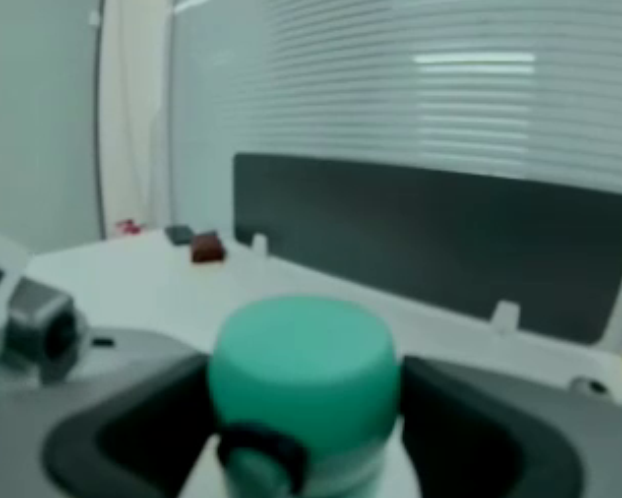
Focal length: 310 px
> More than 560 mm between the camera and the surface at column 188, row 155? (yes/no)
yes
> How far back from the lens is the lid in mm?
72 mm
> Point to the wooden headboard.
no wooden headboard in this image
